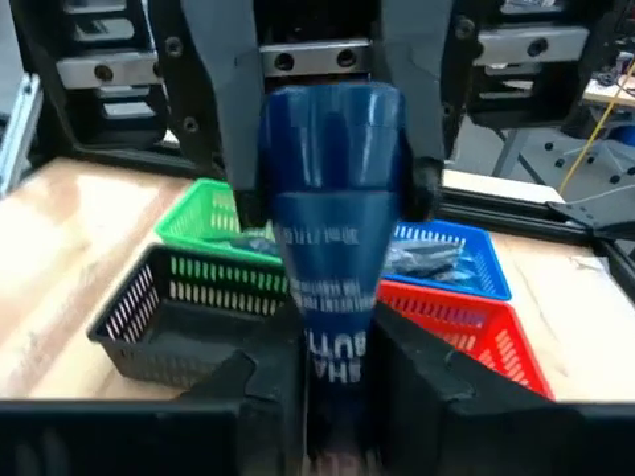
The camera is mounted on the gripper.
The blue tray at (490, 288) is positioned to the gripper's right.
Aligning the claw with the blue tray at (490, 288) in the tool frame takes 15.4cm right and 10.3cm down.
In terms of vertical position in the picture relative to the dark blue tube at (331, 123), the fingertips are further down.
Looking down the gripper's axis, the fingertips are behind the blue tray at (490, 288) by 21.8cm.
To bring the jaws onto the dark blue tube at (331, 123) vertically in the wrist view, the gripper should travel 4.9cm up.
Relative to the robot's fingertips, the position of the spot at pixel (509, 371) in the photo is lower.
